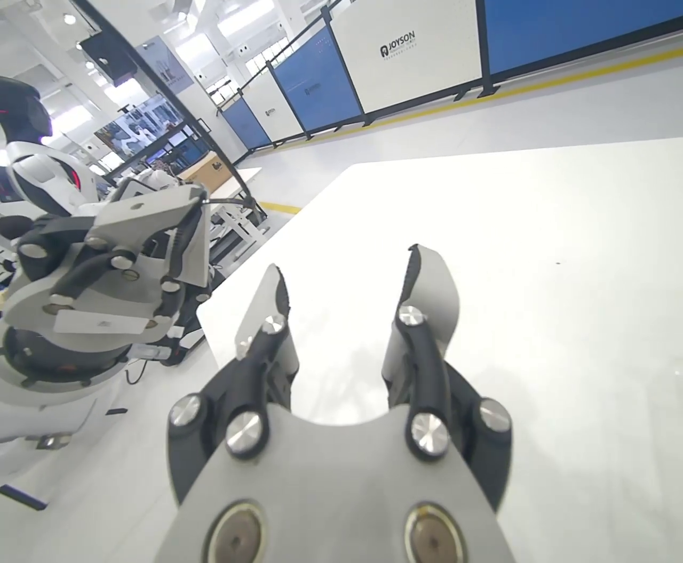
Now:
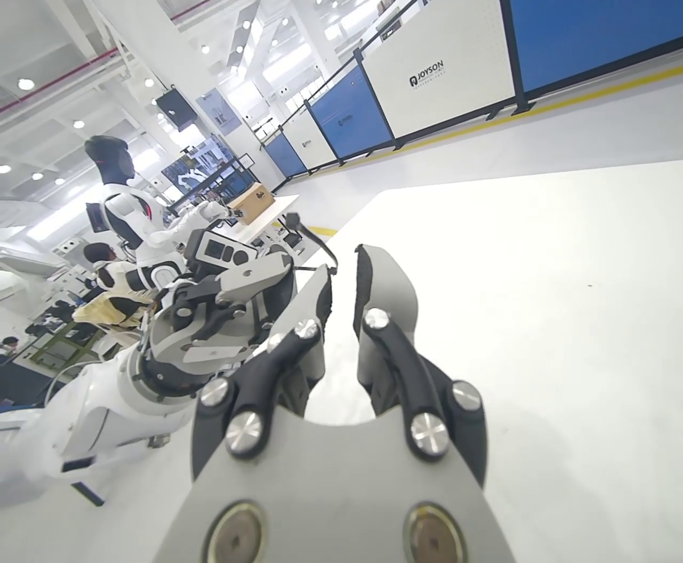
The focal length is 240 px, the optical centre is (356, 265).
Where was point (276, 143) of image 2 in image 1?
[235, 109]
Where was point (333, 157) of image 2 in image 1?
[299, 129]
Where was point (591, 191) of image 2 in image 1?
[556, 169]
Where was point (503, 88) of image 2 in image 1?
[471, 68]
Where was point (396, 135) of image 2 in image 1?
[365, 110]
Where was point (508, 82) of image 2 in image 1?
[476, 62]
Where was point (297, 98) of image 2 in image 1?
[258, 59]
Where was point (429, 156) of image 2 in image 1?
[400, 135]
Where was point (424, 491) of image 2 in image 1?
on the gripper
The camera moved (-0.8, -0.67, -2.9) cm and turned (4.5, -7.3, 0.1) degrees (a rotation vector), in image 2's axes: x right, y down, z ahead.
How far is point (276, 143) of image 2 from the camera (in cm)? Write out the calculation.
Match in image 1: (235, 109)
Lens distortion: small
Without the rotation = (235, 109) rotated by (-4.5, 7.3, -0.1) degrees = (275, 142)
Parallax in x = 275 - 276 = -1 px, too small to triangulate
Estimated depth ≈ 469.6 cm
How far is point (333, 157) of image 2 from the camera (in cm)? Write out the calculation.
Match in image 1: (299, 129)
Lens distortion: small
Without the rotation = (299, 129) rotated by (-4.5, 7.3, -0.1) degrees = (332, 155)
Parallax in y = 155 - 157 = -2 px, too small to triangulate
Estimated depth ≈ 413.3 cm
